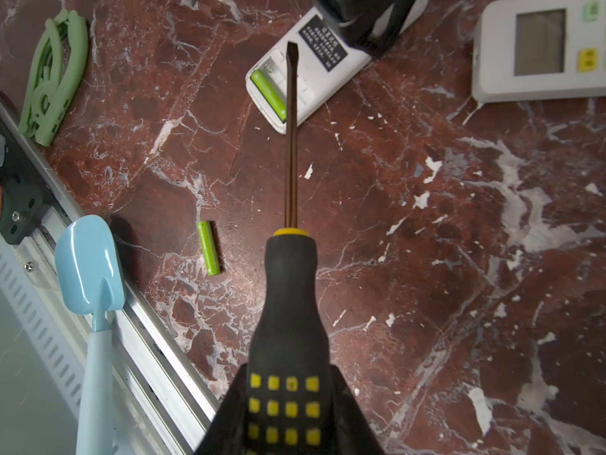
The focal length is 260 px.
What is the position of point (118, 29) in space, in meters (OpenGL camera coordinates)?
(-0.184, 0.184, -0.243)

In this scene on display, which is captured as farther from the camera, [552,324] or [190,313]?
[190,313]

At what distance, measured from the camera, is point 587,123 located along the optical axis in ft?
0.56

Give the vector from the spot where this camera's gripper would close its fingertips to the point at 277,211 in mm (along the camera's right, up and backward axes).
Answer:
(-14, 63, -112)

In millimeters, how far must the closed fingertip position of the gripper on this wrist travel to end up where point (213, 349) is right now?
144

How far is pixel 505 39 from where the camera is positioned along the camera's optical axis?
0.17 m

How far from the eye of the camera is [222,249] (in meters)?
0.21

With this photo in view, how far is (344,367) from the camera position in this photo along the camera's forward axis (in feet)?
0.63

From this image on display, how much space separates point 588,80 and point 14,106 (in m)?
0.50

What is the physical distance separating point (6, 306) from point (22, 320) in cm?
2.8

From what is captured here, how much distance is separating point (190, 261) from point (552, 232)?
26.1 cm

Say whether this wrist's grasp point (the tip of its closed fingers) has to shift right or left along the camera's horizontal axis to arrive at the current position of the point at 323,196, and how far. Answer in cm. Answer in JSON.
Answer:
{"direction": "right", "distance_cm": 2.3}

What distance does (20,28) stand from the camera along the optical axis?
27.0cm

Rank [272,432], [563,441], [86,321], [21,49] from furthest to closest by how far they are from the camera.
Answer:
[21,49] → [86,321] → [563,441] → [272,432]

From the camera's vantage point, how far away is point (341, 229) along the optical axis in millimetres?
196

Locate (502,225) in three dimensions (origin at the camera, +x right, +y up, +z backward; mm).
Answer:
(129, 1, -177)

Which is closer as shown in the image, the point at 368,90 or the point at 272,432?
the point at 272,432

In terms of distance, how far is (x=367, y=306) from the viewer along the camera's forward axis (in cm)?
19.0

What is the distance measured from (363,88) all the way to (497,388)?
21.2cm

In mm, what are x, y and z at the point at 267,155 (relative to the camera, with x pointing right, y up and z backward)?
(-30, 55, -209)

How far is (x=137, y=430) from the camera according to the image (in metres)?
0.22

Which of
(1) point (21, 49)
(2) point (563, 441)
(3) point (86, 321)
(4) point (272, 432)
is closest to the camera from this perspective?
(4) point (272, 432)

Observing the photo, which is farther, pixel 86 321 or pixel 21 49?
pixel 21 49

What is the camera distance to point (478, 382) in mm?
176

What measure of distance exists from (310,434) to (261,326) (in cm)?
2.6

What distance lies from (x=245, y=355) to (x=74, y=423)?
0.20m

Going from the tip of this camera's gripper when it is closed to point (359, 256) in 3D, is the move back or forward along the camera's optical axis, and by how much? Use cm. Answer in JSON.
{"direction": "forward", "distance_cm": 9.9}
